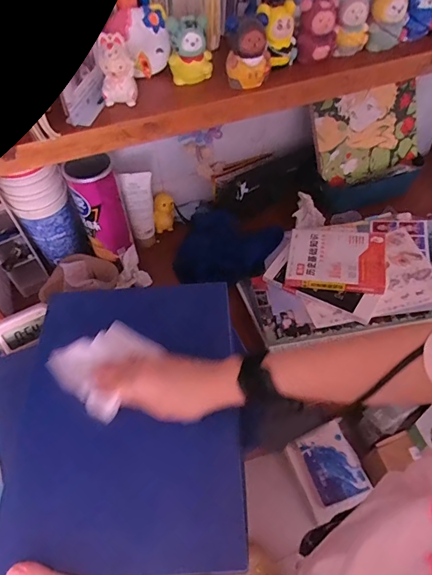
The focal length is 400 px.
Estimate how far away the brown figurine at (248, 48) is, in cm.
35.7
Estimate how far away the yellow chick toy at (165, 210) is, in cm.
73.5
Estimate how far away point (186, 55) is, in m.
0.35
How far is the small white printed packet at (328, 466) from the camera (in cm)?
120.0
